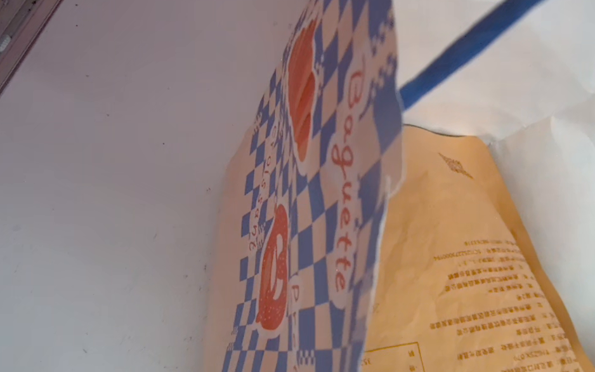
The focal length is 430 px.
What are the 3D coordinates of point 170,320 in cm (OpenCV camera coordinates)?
(-9.5, 9.6, 31.4)

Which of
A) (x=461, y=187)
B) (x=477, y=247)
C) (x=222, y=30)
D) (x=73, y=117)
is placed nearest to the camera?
(x=477, y=247)

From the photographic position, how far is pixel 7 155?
1.080ft

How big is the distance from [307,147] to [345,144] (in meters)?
0.03

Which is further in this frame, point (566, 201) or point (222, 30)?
point (222, 30)

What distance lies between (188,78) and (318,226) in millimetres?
310

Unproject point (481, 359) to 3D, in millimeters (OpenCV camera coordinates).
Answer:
(81, 71, 175)

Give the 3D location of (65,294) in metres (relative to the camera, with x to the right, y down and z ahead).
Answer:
(-0.165, 0.074, 0.304)

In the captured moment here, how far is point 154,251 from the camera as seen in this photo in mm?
330

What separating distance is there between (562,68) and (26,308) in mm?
354

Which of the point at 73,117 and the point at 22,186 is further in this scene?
the point at 73,117

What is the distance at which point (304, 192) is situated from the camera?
12.4 centimetres

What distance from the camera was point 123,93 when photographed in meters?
0.37

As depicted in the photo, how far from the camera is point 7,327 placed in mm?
289

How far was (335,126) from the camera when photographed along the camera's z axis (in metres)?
0.10

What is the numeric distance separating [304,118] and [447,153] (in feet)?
0.49

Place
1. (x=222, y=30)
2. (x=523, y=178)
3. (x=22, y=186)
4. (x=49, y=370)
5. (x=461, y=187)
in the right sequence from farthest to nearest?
(x=222, y=30) → (x=22, y=186) → (x=49, y=370) → (x=523, y=178) → (x=461, y=187)

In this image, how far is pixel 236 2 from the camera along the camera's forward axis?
42.6cm

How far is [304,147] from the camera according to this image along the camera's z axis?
128 mm

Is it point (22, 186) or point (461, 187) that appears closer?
point (461, 187)

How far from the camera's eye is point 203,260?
33.6cm

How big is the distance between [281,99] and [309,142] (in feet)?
0.15

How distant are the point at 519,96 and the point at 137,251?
275mm
